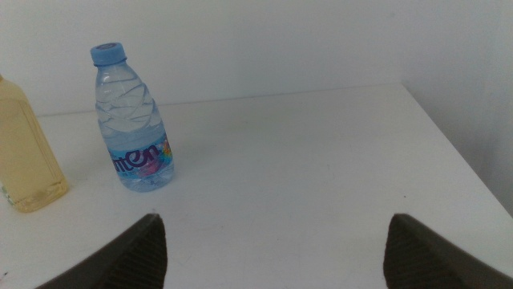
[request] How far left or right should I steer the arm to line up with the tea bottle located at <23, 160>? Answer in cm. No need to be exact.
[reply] Left by 26 cm.
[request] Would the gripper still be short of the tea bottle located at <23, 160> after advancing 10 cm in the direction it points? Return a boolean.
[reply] True
